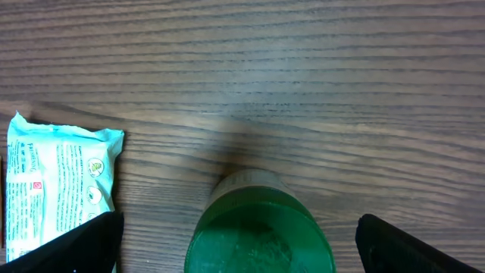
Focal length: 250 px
1. How far apart sideways are the gripper tips and the green container at (258, 235), and in what direction?
right by 0.7 cm
2. How far is the green container at (258, 235) from where the picture was taken?
around 9.4 cm
